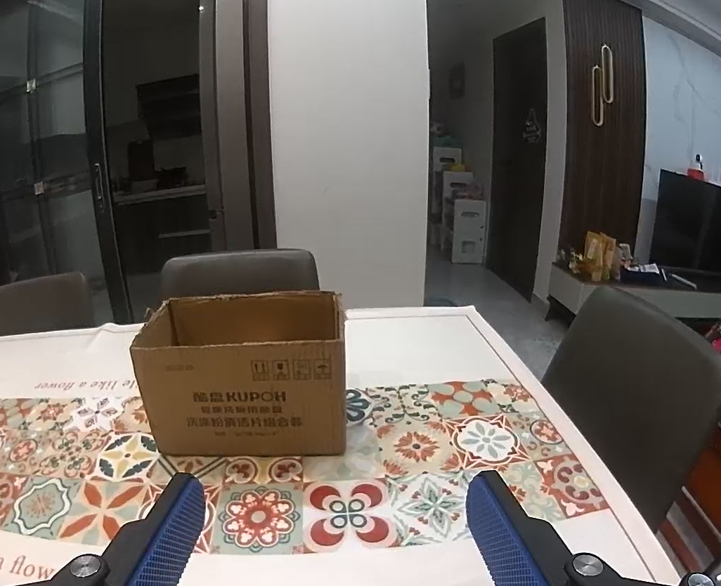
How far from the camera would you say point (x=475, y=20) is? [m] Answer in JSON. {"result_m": 3.24}
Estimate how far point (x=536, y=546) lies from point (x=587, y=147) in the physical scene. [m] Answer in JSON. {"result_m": 2.90}
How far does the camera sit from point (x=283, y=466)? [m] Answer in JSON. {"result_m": 0.46}
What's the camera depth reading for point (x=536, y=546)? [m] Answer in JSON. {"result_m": 0.07}
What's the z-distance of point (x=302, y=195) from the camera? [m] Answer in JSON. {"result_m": 1.63}
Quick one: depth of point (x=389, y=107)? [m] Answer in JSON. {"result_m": 1.54}
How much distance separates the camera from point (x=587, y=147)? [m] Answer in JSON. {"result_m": 2.39}
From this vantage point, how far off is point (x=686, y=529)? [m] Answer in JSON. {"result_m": 0.94}
